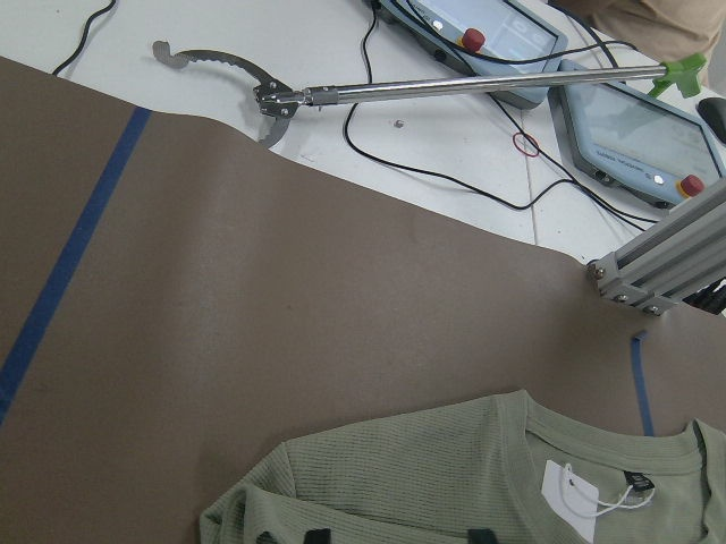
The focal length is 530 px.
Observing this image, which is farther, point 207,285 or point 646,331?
point 646,331

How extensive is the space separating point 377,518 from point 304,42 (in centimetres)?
53.6

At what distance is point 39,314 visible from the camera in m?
0.26

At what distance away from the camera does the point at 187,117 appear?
1.162ft

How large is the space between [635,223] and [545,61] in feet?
0.89

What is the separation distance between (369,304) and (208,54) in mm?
341

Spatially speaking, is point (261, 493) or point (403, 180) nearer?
point (261, 493)

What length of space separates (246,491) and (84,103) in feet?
0.84

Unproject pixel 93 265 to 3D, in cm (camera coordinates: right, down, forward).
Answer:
(-14.5, -0.5, 28.3)

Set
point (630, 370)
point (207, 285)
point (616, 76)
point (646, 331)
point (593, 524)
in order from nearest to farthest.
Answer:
point (207, 285) → point (593, 524) → point (630, 370) → point (646, 331) → point (616, 76)

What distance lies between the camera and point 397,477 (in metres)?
0.29

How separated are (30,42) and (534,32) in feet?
2.21

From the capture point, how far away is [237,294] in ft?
1.01

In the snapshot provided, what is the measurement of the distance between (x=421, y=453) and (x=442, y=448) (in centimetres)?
1.5

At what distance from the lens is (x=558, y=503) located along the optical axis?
32.0cm

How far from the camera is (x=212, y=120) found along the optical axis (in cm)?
35.9

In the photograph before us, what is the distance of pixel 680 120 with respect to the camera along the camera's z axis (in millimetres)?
857

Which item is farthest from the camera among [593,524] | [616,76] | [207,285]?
[616,76]

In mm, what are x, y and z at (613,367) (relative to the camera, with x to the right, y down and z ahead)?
(188, 70, 398)

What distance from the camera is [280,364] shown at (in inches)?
11.65

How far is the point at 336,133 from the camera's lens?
1.856ft

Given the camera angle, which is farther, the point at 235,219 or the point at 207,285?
the point at 235,219

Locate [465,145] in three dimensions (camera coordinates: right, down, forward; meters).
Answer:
(0.125, -0.159, 0.645)
